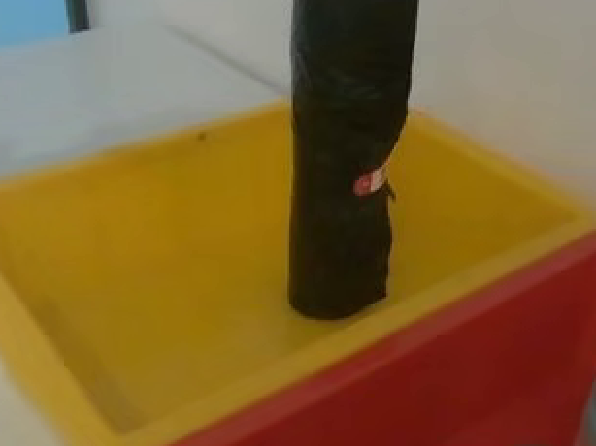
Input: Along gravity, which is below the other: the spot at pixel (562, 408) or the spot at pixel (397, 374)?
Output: The one that's lower is the spot at pixel (562, 408).
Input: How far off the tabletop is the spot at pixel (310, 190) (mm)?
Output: Relative to the tabletop, the height of the spot at pixel (310, 190) is 74 mm.
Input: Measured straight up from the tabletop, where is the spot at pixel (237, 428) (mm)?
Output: Measured up from the tabletop, the spot at pixel (237, 428) is at 71 mm.
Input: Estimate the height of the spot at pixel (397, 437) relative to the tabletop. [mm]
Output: The spot at pixel (397, 437) is 28 mm above the tabletop.
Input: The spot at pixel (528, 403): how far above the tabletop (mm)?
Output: Measured up from the tabletop, the spot at pixel (528, 403) is at 0 mm.
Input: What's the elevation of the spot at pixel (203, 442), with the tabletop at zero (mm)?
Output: Relative to the tabletop, the height of the spot at pixel (203, 442) is 71 mm.
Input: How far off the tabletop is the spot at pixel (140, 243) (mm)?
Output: Measured up from the tabletop, the spot at pixel (140, 243) is at 18 mm.
